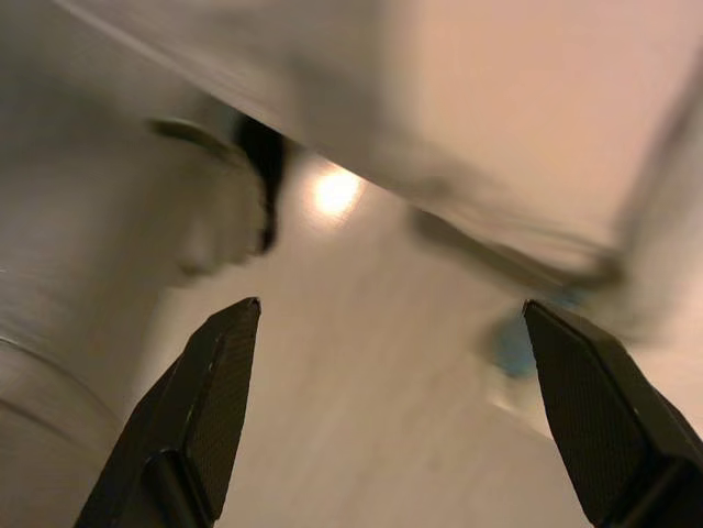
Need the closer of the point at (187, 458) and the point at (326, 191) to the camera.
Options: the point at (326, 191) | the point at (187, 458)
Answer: the point at (187, 458)
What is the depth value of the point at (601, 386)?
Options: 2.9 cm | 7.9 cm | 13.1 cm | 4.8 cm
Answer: 7.9 cm
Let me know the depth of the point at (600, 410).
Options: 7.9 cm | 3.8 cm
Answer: 7.9 cm
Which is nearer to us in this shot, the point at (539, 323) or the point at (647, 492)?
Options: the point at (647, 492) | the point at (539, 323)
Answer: the point at (647, 492)
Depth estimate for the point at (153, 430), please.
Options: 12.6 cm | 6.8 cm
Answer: 6.8 cm
